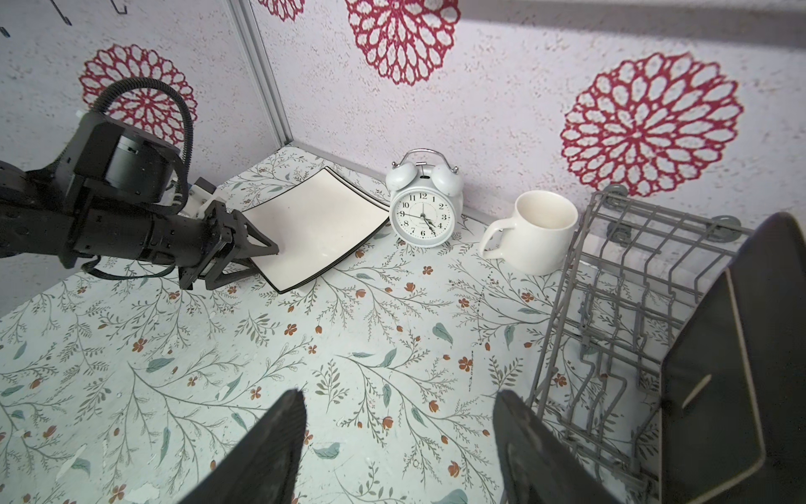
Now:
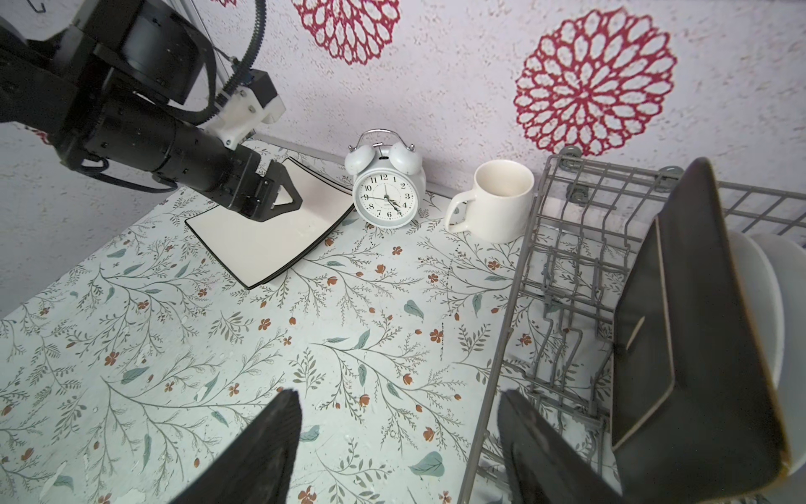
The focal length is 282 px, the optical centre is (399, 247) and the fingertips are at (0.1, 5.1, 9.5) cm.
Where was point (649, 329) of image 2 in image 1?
[714, 390]
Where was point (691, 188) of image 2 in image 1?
[772, 245]
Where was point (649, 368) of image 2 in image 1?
[712, 433]
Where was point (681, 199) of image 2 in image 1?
[757, 255]
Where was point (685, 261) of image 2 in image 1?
[768, 322]
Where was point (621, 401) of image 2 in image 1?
[674, 465]
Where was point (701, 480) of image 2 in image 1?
out of view
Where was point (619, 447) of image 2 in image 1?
out of view
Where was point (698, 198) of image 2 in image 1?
[784, 256]
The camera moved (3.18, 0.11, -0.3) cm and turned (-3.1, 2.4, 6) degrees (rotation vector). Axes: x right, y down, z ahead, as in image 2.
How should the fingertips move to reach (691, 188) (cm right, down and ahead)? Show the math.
Match in image 1: (772, 245)
Lens distortion: small
With the camera's turn undone = (772, 245) rotated by (3.1, -2.4, -6) degrees = (740, 194)
Parallax in x = 740 - 691 = 49 px
Pixels from centre = 740 - 399 = 341 px
Depth = (focal length × move right - pixels from centre × move ahead) / parallax = (282 × 3.18 - 341 × (-0.3)) / 49 = (896.76 - (-102.3)) / 49 = 999.06 / 49 = 20.4 cm
Right of the camera ≈ 21.1 cm
Down from the camera ≈ -3.9 cm
From the fingertips = (right, down, depth) - fingertips = (21.1, -3.9, 20.4) - (0.1, 5.1, 9.5) = (21.0, -9.0, 10.9) cm
Between the fingers? no
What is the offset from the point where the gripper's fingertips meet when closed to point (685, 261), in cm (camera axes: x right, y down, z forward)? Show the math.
Match in image 1: (768, 322)
Lens distortion: small
With the camera's turn undone = (768, 322) rotated by (3.1, -2.4, -6) degrees = (739, 267)
Parallax in x = 739 - 685 = 54 px
Pixels from centre = 739 - 399 = 340 px
Depth = (focal length × move right - pixels from centre × move ahead) / parallax = (282 × 3.18 - 340 × (-0.3)) / 54 = (896.76 - (-102)) / 54 = 998.76 / 54 = 18.5 cm
Right of the camera = (x - centre x) × depth / focal length = (685 - 399) × 18.5 / 282 = 18.8 cm
Down from the camera = (y - centre y) × depth / focal length = (261 - 247) × 18.5 / 282 = 0.9 cm
From the fingertips = (right, down, depth) - fingertips = (18.8, 0.9, 18.5) - (0.1, 5.1, 9.5) = (18.7, -4.2, 9.0) cm
Between the fingers? no
